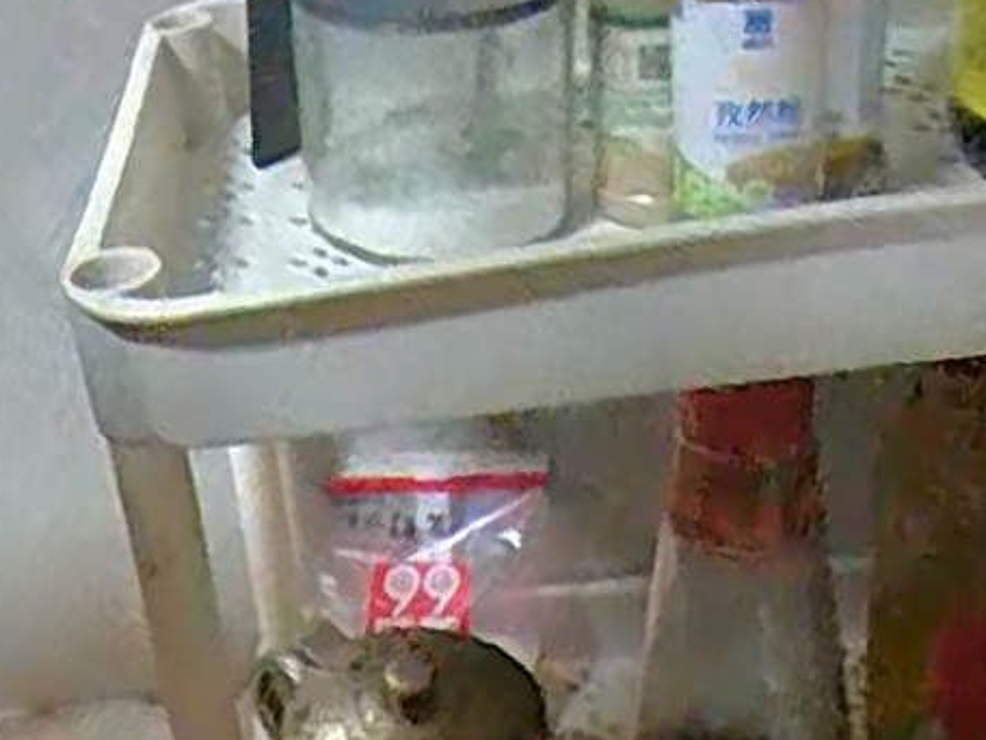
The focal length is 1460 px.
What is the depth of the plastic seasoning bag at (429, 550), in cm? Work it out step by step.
Opposite edges: (320, 484), (547, 484)
Physical span: about 9.2 cm
Span in pixels = 547 - 320 = 227 px
Depth = focal length * physical span / span in pixels = 1460 * 9.2 / 227 = 59.2 cm
